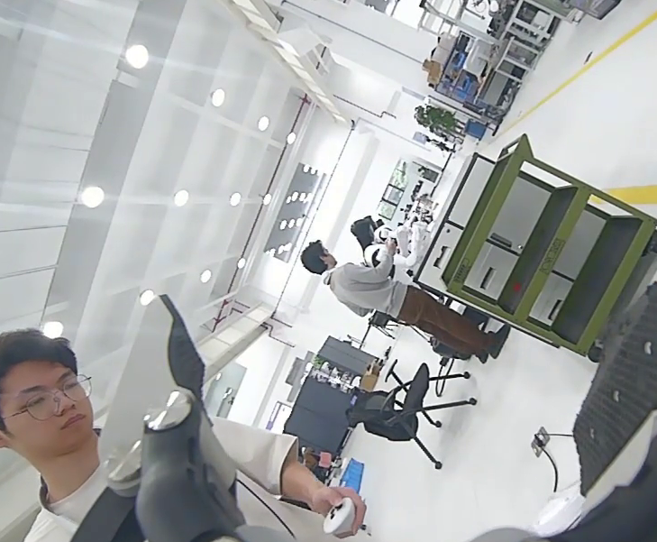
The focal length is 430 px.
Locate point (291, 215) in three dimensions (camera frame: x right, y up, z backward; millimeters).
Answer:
(-587, 774, -6264)

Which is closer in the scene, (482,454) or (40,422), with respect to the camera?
(40,422)

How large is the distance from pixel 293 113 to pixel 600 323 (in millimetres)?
5420

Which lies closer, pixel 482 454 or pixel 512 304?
pixel 512 304

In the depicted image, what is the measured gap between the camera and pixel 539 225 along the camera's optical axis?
1837 millimetres

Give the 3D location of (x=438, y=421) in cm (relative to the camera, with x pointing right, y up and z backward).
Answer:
(84.0, -123.0, -338.8)

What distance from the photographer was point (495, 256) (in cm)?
200.7

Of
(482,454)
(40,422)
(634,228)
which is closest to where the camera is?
(40,422)

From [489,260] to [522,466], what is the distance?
1.008 m

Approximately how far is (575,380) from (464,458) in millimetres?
1103

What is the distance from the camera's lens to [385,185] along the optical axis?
19.622ft

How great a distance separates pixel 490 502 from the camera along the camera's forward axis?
2040 mm

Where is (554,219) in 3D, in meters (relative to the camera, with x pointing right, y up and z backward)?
(0.923, 0.215, -1.695)

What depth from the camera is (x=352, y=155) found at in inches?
238.83

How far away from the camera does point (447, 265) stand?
201.7 centimetres

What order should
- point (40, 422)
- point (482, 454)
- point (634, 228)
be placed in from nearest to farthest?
point (40, 422)
point (634, 228)
point (482, 454)

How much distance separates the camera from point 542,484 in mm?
1696

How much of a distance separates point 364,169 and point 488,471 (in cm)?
458.4

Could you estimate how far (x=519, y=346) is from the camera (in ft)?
8.432

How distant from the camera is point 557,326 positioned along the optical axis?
1.842 m

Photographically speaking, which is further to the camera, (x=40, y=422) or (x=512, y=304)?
(x=512, y=304)

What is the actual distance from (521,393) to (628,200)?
46.37 inches

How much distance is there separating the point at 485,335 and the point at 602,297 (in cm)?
129.5
